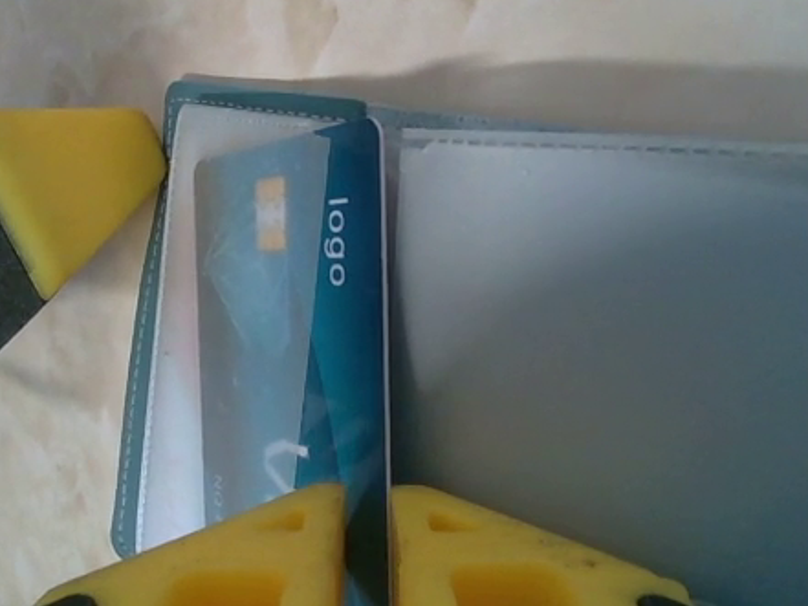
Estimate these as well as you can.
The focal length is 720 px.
[INFO] sideways and up-down fingertip shift to the blue credit card at (290, 248): Left 11 mm and up 28 mm.
[INFO] remaining stroke from the gripper tips to the blue credit card at (290, 248): 24 mm.
